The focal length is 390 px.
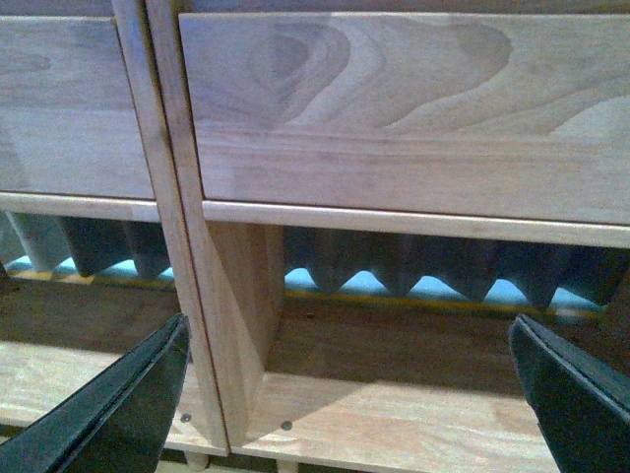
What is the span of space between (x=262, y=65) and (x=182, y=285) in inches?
8.88

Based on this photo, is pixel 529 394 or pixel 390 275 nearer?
pixel 529 394

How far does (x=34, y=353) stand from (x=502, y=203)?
0.765 m

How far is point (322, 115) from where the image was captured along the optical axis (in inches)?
11.36

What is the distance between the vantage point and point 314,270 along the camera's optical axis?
77.6cm

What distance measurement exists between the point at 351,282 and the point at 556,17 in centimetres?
62.3

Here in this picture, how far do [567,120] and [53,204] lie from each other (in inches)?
17.20

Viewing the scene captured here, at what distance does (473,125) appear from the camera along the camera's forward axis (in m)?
0.277

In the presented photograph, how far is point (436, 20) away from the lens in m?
0.247

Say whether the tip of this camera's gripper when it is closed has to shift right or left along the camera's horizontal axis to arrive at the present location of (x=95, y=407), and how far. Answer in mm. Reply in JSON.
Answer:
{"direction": "left", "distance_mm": 46}

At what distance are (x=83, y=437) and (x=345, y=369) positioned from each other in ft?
1.991

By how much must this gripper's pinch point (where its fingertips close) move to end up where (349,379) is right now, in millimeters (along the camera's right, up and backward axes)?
(47, -196, -515)

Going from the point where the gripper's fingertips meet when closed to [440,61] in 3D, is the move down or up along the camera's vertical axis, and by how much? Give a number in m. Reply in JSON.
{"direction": "up", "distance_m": 0.141}

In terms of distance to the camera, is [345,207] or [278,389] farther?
[278,389]

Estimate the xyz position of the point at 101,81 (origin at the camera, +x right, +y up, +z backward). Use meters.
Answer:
(-0.164, 0.123, -0.299)

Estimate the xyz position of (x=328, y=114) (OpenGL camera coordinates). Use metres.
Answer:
(0.010, 0.093, -0.287)

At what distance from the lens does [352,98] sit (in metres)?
0.278

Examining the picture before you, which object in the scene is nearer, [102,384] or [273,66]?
[102,384]

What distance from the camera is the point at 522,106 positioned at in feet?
0.874

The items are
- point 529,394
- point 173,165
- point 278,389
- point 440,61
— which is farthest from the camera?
point 278,389

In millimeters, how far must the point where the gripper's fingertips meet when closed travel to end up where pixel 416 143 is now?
222

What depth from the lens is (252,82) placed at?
0.283m

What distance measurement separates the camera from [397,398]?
0.586 meters

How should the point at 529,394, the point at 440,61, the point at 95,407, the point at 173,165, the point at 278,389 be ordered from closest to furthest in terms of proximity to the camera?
the point at 95,407
the point at 529,394
the point at 440,61
the point at 173,165
the point at 278,389

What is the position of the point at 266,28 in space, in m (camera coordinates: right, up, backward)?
(-0.033, 0.144, -0.264)

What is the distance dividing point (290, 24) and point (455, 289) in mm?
630

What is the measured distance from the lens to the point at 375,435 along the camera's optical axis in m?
0.536
